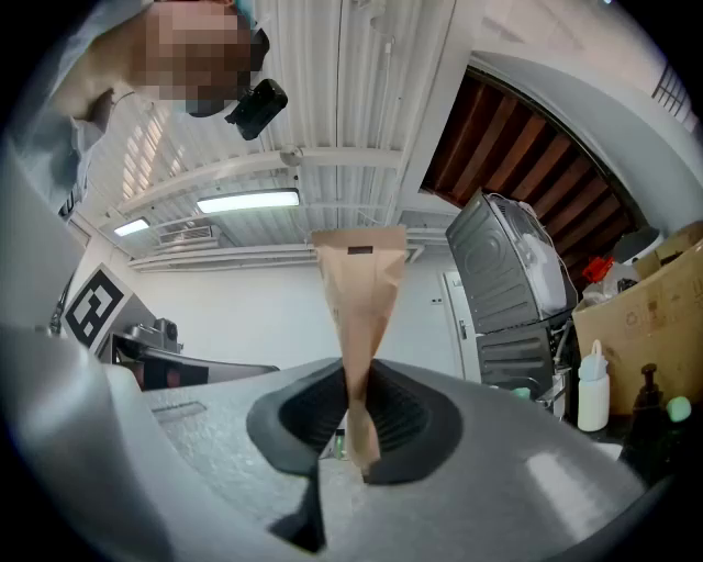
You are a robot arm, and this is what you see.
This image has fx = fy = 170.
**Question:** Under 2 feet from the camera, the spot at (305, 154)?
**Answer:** no

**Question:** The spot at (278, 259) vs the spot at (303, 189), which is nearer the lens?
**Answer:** spot at (303, 189)

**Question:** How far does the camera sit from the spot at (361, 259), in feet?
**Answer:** 0.3

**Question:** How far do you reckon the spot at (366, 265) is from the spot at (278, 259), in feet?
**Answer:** 9.0

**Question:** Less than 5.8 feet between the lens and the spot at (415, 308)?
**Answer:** no

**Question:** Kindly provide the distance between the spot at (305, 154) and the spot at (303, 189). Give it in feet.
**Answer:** 1.2

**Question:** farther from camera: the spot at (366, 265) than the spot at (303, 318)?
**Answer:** no

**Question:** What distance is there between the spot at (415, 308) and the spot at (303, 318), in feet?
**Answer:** 5.7

